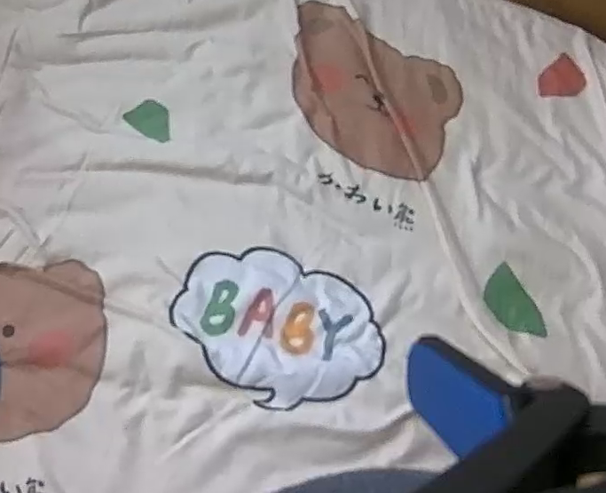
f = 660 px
Looking at the surface at x=19, y=242 and the surface at x=596, y=148, the one further back is the surface at x=596, y=148.
Comparing how far the surface at x=591, y=379 and the surface at x=586, y=100 are from the camera, the nearer is the surface at x=591, y=379.
The camera sees the surface at x=8, y=408 at a depth of 0.482 meters.
The direct distance between the surface at x=19, y=242 and the surface at x=586, y=100 works out to 0.612 meters.
The real-world distance between the surface at x=591, y=379 and the surface at x=8, y=408 is approximately 0.510 meters.
